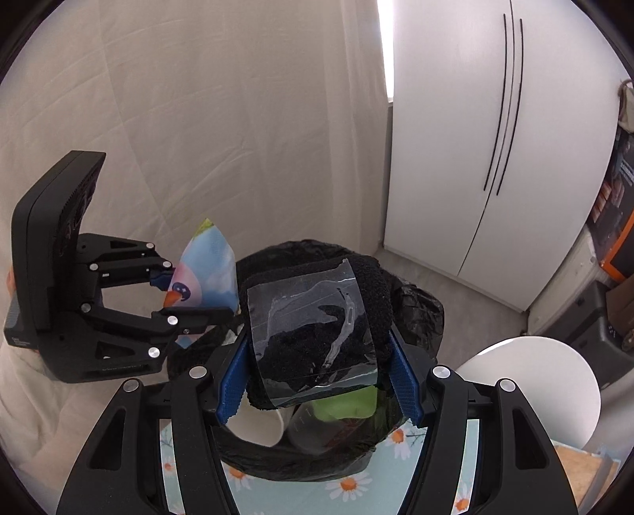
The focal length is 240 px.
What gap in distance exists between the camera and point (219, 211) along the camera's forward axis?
0.481 metres

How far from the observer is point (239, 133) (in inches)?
17.04

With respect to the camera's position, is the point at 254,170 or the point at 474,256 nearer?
the point at 254,170

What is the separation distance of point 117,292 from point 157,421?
42.3 cm

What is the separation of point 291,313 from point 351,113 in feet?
2.523

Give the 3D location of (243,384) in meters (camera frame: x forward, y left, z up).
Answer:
(0.093, 0.032, -0.052)

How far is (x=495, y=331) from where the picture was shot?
1.042 meters

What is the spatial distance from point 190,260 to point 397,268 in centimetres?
137.7

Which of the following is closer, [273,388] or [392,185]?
[273,388]

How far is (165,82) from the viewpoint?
10.35 inches

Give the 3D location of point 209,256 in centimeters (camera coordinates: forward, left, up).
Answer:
(16.2, 7.5, 0.5)

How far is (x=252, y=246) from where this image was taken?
0.607 m

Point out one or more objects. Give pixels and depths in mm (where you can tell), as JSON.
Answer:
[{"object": "white round stool", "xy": [547, 384]}, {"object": "bin", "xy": [420, 313], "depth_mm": 182}]

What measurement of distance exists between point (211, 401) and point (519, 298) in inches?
58.30

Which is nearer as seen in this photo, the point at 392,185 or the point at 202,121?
the point at 202,121

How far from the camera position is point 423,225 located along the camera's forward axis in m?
1.176

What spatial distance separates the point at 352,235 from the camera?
1033mm

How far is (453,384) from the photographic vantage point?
0.221ft
